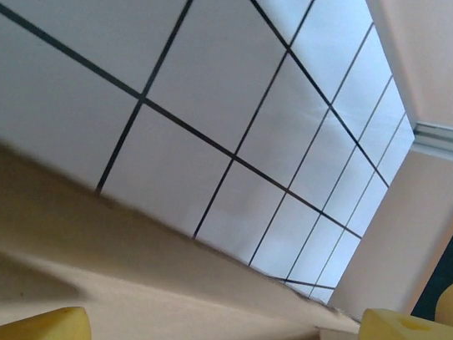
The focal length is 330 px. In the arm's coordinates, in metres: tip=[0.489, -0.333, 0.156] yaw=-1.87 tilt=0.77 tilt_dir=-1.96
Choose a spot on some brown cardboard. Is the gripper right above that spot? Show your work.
Brown cardboard: at (167, 301)
Going straight down, the gripper lands at: (168, 277)
Error right in the image: about 0.001 m
Error up in the image: about -0.014 m
Image right, in the arm's axes = (cos(yaw), sin(yaw)) = (cos(-1.87), sin(-1.87)) = (-0.295, -0.956)
Image up, in the arm's axes = (-sin(yaw), cos(yaw)) = (0.956, -0.295)
Move = error right * image right + error up * image up = 0.001 * (-0.295, -0.956) + (-0.014) * (0.956, -0.295) = (-0.014, 0.003) m
Target = tip + move = (0.489, -0.333) + (-0.014, 0.003) = (0.475, -0.330) m
Distance to move = sqrt((-0.014)^2 + 0.003^2) = 0.014 m
Lined up (within 0.02 m)? 0.014 < 0.02, so yes
